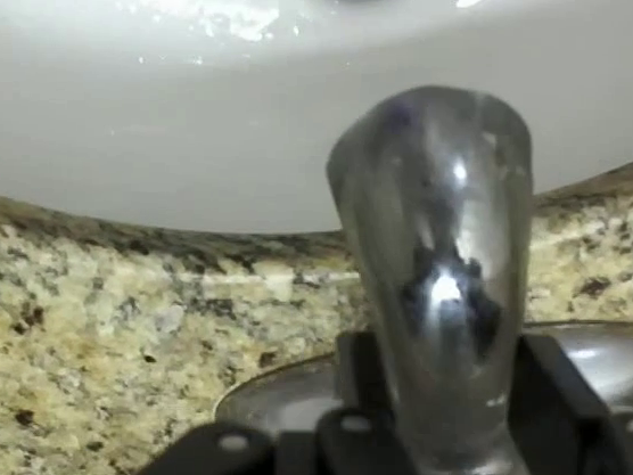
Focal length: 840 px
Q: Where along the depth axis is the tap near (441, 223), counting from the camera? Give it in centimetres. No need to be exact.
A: Somewhere near 15 cm.
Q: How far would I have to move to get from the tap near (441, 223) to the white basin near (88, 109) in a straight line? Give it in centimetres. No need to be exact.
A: ~14 cm
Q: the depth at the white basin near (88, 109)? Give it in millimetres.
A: About 250 mm from the camera.
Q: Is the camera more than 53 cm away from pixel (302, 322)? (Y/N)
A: N
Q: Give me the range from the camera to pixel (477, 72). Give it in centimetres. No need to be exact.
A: Pixel (477, 72) sits about 24 cm away.
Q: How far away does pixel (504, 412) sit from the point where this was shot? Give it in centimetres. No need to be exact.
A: It's about 17 cm away.
